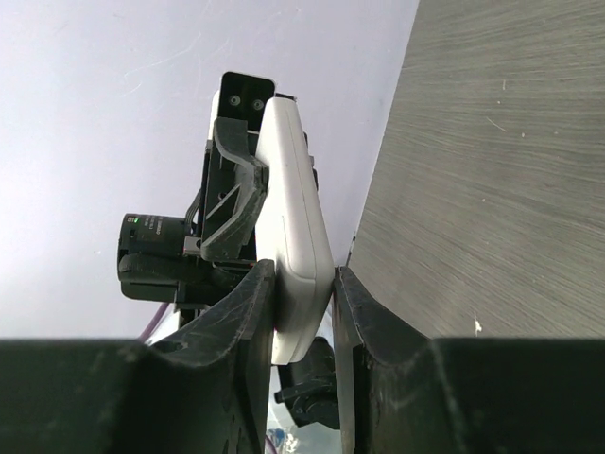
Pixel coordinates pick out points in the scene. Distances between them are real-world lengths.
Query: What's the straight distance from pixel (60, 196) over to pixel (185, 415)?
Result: Roughly 70.1 centimetres
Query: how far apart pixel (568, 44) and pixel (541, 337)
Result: Roughly 25.0 centimetres
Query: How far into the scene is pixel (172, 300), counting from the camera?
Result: Roughly 35.0 centimetres
